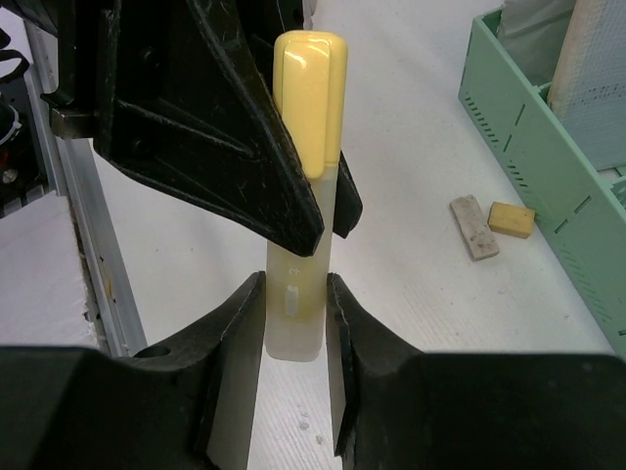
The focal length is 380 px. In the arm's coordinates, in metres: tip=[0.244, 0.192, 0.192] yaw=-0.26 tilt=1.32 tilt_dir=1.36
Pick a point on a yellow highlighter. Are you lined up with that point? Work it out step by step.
Yellow highlighter: at (309, 58)
Spot straight below the gripper: (297, 283)
Gap right in the image ≈ 0.015 m
Gap up in the image ≈ 0.051 m
Image right, in the arm's axes = (cos(yaw), sin(yaw)) = (cos(-0.26), sin(-0.26)) = (0.966, -0.257)
Image up, in the arm's axes = (-sin(yaw), cos(yaw)) = (0.257, 0.966)
Move = gap right · image right + gap up · image up = 0.015 · (0.966, -0.257) + 0.051 · (0.257, 0.966) = (0.028, 0.045) m
New position = tip + move = (0.244, 0.192) + (0.028, 0.045) = (0.272, 0.237) m
Length of the move = √(0.028² + 0.045²) = 0.053 m
Lined up (within 0.02 m)? 0.053 ≥ 0.02, so no
